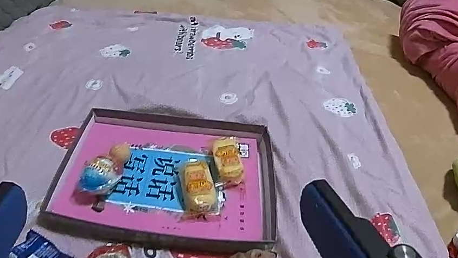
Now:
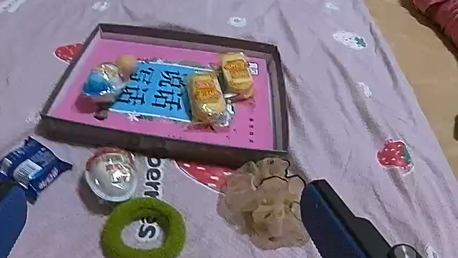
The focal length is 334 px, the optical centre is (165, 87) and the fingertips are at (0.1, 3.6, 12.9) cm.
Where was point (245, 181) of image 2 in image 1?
out of view
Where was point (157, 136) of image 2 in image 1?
[152, 231]
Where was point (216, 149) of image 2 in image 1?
[208, 241]
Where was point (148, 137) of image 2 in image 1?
[144, 232]
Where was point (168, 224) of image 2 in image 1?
out of view
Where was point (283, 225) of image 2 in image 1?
out of view
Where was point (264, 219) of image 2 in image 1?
out of view
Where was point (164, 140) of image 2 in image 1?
[158, 234]
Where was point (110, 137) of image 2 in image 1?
[108, 231]
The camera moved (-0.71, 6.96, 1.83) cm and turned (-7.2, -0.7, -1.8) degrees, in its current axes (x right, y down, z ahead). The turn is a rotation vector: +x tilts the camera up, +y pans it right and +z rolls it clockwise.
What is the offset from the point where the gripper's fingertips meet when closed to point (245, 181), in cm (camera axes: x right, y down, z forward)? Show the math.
In image 1: out of view, so can't triangulate
Depth ≈ 32.7 cm
Right of the camera ≈ 8.2 cm
Down from the camera ≈ 9.6 cm
Offset = (right, down, depth) - fingertips = (8.2, 9.6, 32.7) - (0.1, 3.6, 12.9) = (8.1, 6.0, 19.8) cm
Between the fingers? no
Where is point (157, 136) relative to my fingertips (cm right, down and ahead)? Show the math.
In image 1: (152, 231)
Lens distortion: too large to triangulate
Depth ≈ 37.5 cm
Right of the camera = (x - centre x) × depth / focal length = (157 - 165) × 37.5 / 334 = -0.9 cm
Down from the camera = (y - centre y) × depth / focal length = (136 - 87) × 37.5 / 334 = 5.5 cm
Offset = (right, down, depth) - fingertips = (-0.9, 5.5, 37.5) - (0.1, 3.6, 12.9) = (-1.0, 1.9, 24.6) cm
Between the fingers? no
